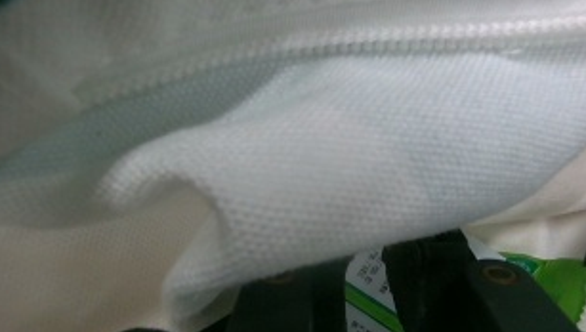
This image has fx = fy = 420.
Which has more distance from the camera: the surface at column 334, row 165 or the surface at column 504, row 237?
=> The surface at column 504, row 237.
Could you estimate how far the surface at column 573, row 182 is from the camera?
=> Around 167 millimeters.
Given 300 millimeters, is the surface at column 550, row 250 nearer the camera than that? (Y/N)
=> Y.
